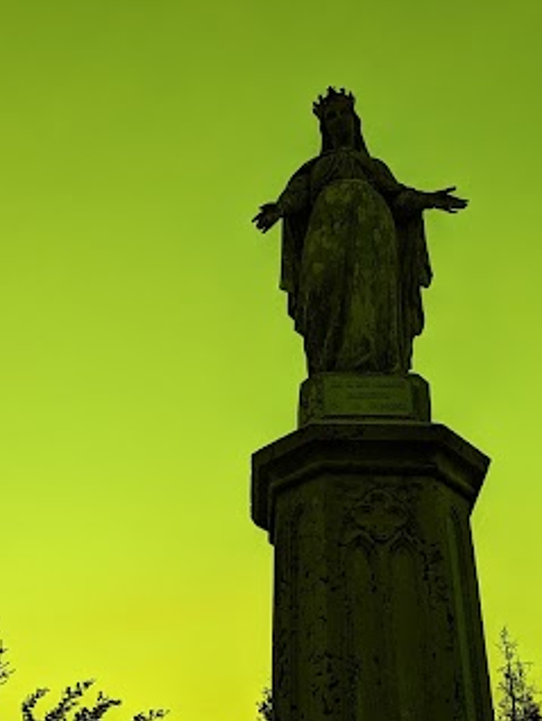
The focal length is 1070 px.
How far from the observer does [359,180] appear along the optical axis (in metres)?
6.68

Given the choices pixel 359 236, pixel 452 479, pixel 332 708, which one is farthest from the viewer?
pixel 359 236

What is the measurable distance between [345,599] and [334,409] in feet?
3.89

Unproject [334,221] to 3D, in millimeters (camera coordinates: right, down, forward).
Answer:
(382, -836, 6411)

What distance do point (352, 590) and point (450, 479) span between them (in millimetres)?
863

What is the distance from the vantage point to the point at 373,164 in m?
6.93

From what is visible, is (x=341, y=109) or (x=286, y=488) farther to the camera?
(x=341, y=109)

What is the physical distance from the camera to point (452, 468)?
5.35 m

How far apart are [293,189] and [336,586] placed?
2.92 metres

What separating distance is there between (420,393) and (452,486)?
0.58 m

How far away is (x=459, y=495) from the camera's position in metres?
5.45

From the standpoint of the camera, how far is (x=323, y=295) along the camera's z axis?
6241mm

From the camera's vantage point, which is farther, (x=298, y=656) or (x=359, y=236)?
(x=359, y=236)

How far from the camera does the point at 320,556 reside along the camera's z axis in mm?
4937

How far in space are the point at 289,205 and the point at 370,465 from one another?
2150 mm

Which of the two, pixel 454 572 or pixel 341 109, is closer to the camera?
pixel 454 572

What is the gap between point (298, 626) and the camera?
4.81 metres

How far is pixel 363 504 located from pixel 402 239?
228 centimetres

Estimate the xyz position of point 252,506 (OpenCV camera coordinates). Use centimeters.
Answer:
(-10, 78, 567)

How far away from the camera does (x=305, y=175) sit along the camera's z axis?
22.6ft

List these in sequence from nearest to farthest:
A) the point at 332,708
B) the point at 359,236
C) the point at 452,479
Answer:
the point at 332,708
the point at 452,479
the point at 359,236

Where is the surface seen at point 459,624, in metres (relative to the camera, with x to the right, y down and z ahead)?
(0.86, 1.20, 4.77)

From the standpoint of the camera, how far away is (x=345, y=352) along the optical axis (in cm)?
603
